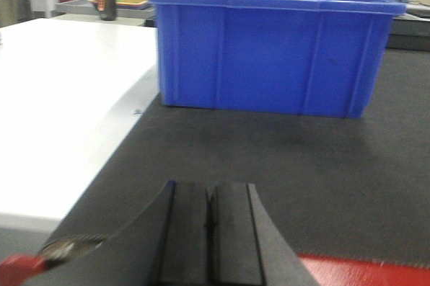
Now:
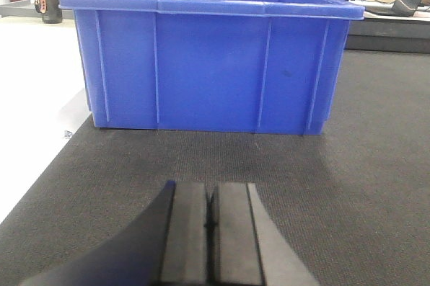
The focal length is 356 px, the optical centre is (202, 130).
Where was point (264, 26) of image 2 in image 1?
[316, 20]
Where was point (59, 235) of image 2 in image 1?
[152, 177]
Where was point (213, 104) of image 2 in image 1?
[266, 87]
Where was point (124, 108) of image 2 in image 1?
[190, 89]
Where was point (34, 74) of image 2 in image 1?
[101, 63]
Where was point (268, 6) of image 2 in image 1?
[321, 3]
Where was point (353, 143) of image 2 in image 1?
[390, 127]
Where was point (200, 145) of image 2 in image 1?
[254, 121]
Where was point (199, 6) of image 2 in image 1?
[261, 3]
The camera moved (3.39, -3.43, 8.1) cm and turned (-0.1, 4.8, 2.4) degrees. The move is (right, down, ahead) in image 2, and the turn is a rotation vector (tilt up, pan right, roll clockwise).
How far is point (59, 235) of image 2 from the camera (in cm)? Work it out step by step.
Match in image 1: (152, 177)
Lens distortion: small
Without the rotation = (152, 177) rotated by (0.1, -4.8, -2.4) degrees = (123, 180)
Parallax in x = 123 − 59 = 64 px
Pixels from centre = 123 − 202 = -79 px
Depth = (focal length × move right − pixels from centre × move ahead) / parallax = (356 × 3.39 − (-79) × 8.1) / 64 = (1206.84 − (-639.9)) / 64 = 1846.74 / 64 = 28.9 cm
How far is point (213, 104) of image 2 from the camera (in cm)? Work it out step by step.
Match in image 1: (266, 87)
Lens distortion: small
Without the rotation = (266, 87) rotated by (0.1, -4.8, -2.4) degrees = (234, 85)
Parallax in x = 234 − 213 = 21 px
Pixels from centre = 234 − 202 = 32 px
Depth = (focal length × move right − pixels from centre × move ahead) / parallax = (356 × 3.39 − 32 × 8.1) / 21 = (1206.84 − 259.2) / 21 = 947.64 / 21 = 45.1 cm
